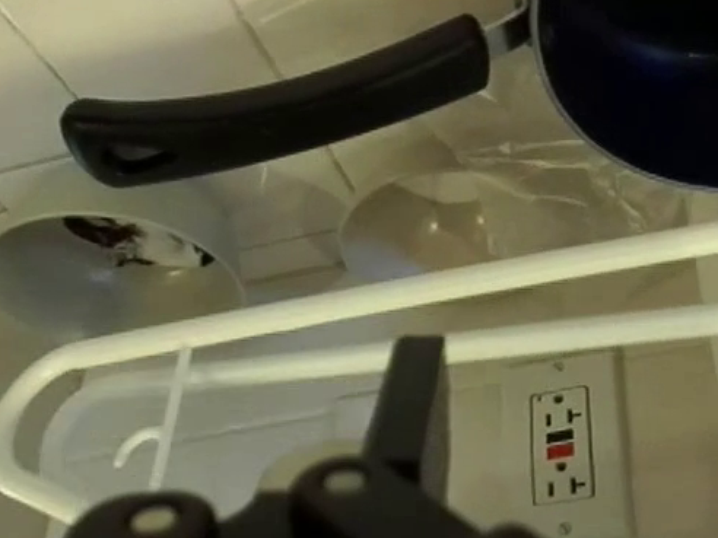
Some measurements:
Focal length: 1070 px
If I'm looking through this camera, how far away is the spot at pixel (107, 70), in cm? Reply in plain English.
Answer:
The range from the camera to the spot at pixel (107, 70) is 60.7 cm.
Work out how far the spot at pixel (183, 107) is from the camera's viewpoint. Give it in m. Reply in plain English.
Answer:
The spot at pixel (183, 107) is at a depth of 0.398 m.
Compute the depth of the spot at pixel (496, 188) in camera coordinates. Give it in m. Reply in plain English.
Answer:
The camera is separated from the spot at pixel (496, 188) by 0.564 m.
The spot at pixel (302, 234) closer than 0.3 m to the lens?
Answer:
nope
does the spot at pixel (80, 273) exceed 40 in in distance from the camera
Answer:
nope
